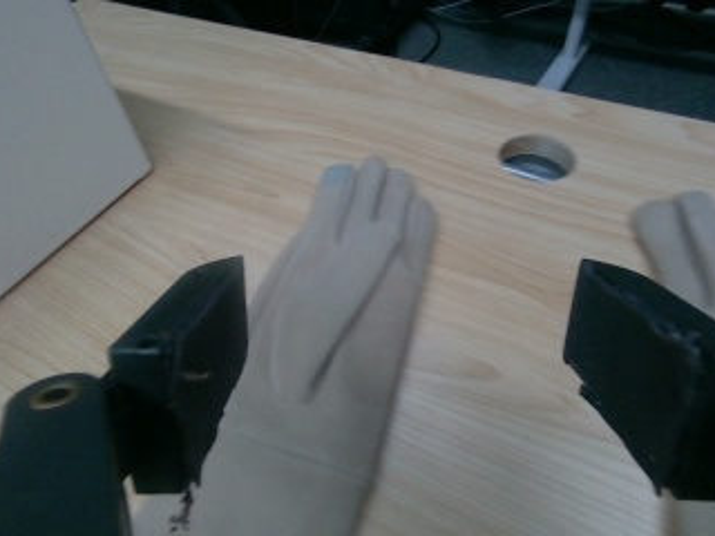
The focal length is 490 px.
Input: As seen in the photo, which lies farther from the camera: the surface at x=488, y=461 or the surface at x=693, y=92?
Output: the surface at x=693, y=92
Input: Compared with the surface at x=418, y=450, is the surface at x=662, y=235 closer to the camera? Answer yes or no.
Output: no
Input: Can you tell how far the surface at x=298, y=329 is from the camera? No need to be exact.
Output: Roughly 236 mm from the viewpoint.
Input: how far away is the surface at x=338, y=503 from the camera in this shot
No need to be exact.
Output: Maybe 188 mm.
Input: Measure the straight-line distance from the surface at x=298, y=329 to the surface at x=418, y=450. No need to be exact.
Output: Best guess: 78 mm.
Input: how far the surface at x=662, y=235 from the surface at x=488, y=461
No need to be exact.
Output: They're about 160 mm apart.
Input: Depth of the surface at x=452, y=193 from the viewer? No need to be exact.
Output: It's roughly 309 mm from the lens.
